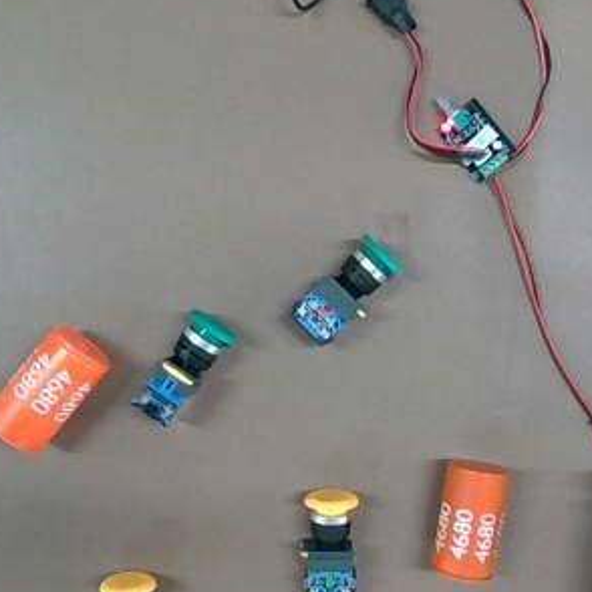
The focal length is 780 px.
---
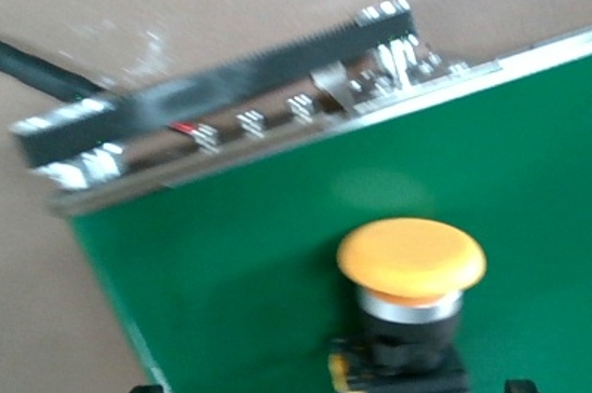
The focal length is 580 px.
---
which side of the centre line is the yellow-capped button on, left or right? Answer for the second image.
right
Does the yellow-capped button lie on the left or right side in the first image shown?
left
